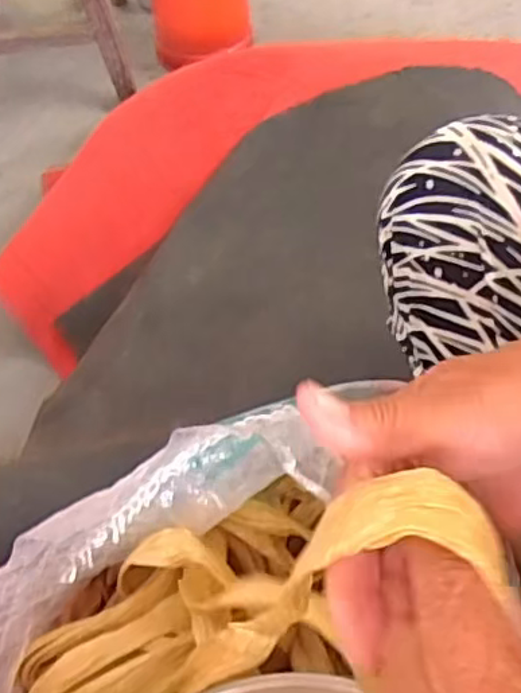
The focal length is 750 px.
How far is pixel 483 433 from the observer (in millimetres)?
253

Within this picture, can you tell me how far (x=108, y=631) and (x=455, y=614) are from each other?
373mm

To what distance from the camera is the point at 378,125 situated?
2.481 ft

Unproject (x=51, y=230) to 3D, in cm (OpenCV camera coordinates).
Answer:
(-23.3, -13.0, 83.1)

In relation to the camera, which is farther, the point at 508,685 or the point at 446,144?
the point at 446,144

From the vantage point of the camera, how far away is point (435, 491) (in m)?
0.223

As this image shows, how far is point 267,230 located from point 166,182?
0.649 ft

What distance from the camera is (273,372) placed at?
1.940ft

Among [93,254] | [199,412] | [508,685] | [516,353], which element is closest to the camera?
[508,685]

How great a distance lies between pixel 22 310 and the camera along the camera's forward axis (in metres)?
0.823

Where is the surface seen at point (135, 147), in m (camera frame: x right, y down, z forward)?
(-0.141, -0.225, 0.829)

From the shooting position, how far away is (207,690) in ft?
1.365

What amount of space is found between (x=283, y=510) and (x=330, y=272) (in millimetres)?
227

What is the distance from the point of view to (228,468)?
480 mm

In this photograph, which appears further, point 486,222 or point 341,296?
point 341,296

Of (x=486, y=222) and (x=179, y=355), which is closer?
(x=486, y=222)

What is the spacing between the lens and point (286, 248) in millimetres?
679

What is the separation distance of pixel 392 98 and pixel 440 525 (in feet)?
2.092

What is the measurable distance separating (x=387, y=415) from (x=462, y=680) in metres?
0.088

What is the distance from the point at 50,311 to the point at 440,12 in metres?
0.900

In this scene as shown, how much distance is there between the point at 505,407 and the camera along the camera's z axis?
0.254 meters

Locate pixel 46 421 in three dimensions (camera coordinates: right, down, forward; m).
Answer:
(-0.183, 0.062, 0.659)

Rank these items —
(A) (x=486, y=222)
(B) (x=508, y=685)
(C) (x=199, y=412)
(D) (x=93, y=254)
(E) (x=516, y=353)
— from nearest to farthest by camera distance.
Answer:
1. (B) (x=508, y=685)
2. (E) (x=516, y=353)
3. (A) (x=486, y=222)
4. (C) (x=199, y=412)
5. (D) (x=93, y=254)
